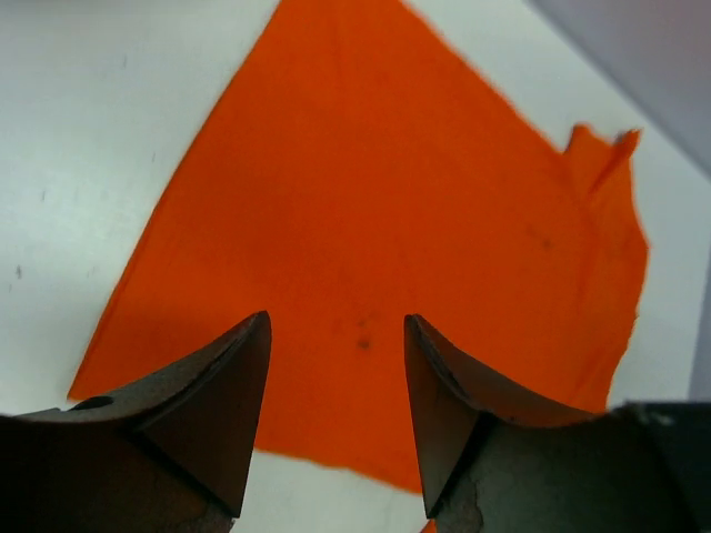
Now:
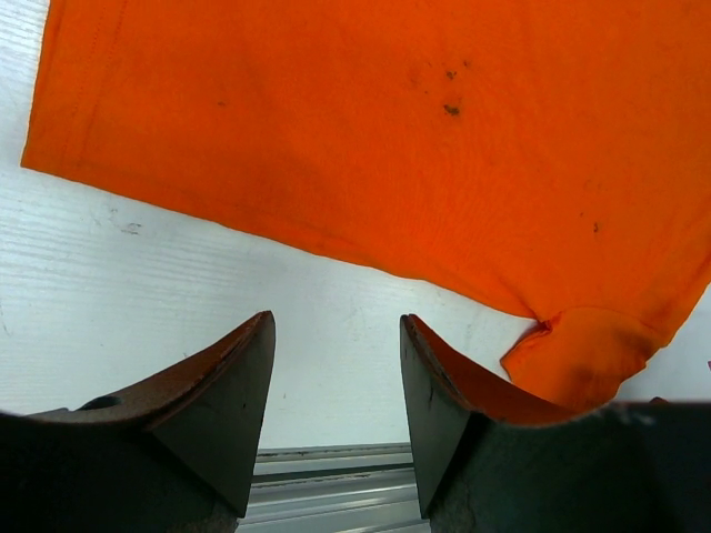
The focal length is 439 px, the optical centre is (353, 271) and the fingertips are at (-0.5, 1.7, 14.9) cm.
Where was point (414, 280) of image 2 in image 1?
[340, 468]
